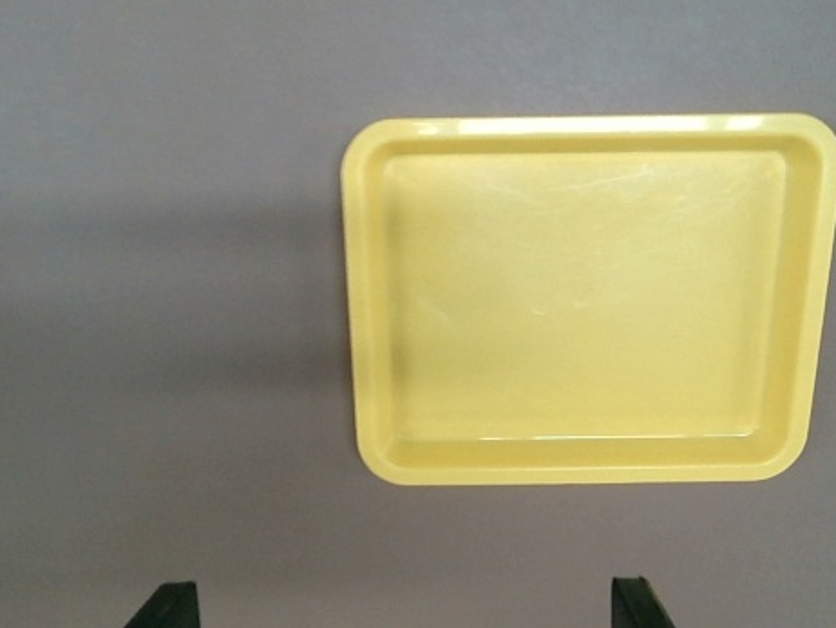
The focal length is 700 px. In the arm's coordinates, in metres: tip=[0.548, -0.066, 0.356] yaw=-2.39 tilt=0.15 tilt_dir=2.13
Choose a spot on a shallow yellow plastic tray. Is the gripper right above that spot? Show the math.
Shallow yellow plastic tray: pixel (587, 297)
Spot straight below the gripper: (447, 288)
Offset right in the image: about 0.103 m
Offset up in the image: about -0.007 m
Image right, in the arm's axes = (cos(yaw), sin(yaw)) = (cos(-2.39), sin(-2.39)) = (-0.731, -0.683)
Image up, in the arm's axes = (-sin(yaw), cos(yaw)) = (0.683, -0.731)
Move = offset right * image right + offset up * image up = 0.103 * (-0.731, -0.683) + (-0.007) * (0.683, -0.731) = (-0.080, -0.065) m
Goal = tip + move = (0.548, -0.066) + (-0.080, -0.065) = (0.468, -0.131) m
Distance to move = sqrt((-0.080)^2 + (-0.065)^2) = 0.103 m
Lined up (within 0.02 m)? 0.103 >= 0.02, so no
